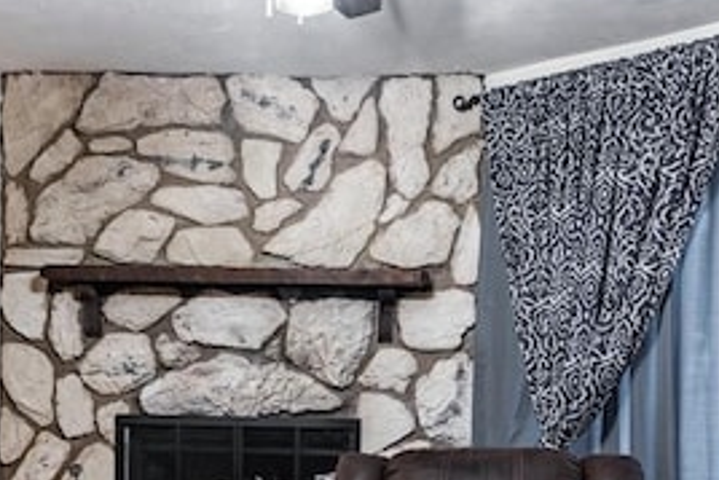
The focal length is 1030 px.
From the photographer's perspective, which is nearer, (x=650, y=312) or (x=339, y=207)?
(x=650, y=312)

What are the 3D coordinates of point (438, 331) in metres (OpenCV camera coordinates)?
(0.31, 0.36, 4.03)

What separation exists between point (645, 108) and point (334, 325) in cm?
139

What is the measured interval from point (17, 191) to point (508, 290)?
198 centimetres

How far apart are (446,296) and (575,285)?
0.59 m

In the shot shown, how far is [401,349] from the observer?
13.2 feet

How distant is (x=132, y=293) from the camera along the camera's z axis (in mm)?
4079

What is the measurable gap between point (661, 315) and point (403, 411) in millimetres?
1071

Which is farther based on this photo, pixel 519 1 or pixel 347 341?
pixel 347 341

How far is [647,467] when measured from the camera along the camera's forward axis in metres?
3.45

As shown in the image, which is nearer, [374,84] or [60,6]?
[60,6]

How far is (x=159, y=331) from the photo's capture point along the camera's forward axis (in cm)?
406

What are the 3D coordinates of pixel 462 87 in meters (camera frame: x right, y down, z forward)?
(0.39, -0.58, 4.09)

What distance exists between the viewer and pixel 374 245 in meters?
4.07

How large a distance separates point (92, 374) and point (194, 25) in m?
1.45

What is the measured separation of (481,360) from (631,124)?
3.40 feet

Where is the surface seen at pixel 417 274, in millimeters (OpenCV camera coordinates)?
(216, 137, 3920)

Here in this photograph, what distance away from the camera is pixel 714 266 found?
3.36 m

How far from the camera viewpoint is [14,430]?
406 cm

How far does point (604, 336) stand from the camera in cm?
353

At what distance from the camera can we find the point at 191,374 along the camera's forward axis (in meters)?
4.02
